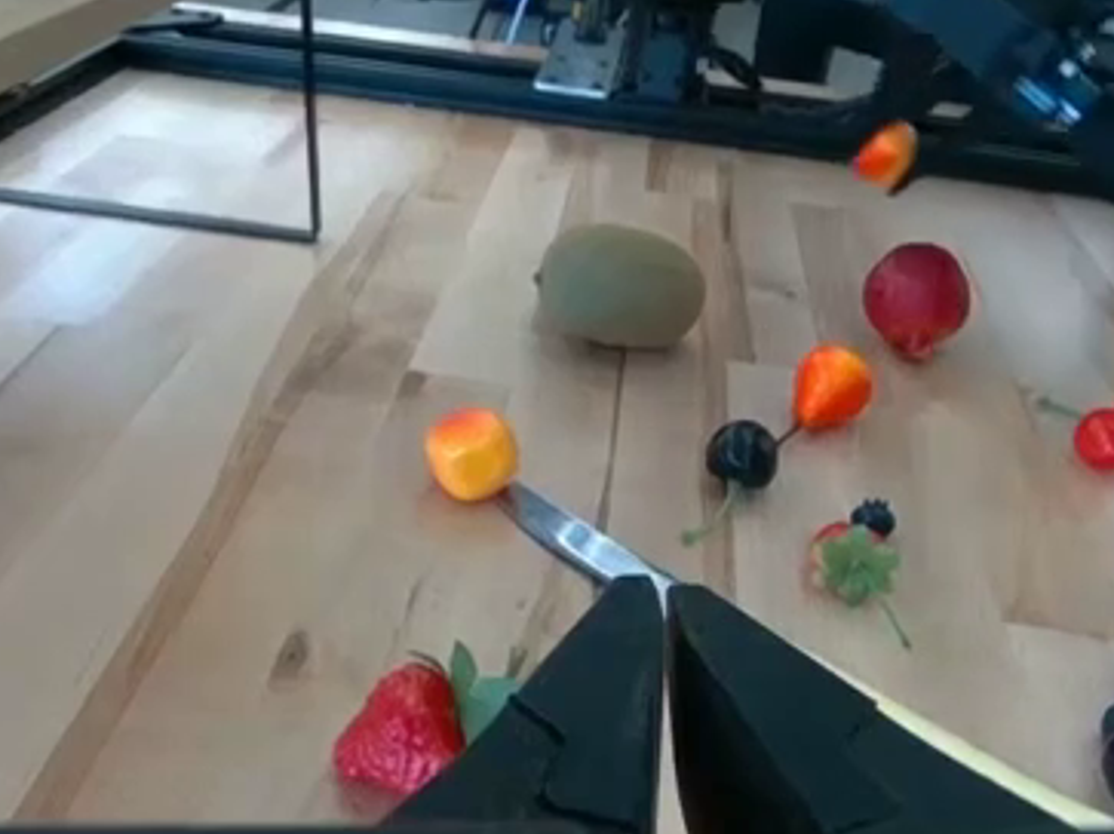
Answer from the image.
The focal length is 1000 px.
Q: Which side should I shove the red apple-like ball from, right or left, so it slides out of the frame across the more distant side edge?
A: right
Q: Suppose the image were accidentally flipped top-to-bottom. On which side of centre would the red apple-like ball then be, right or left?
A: right
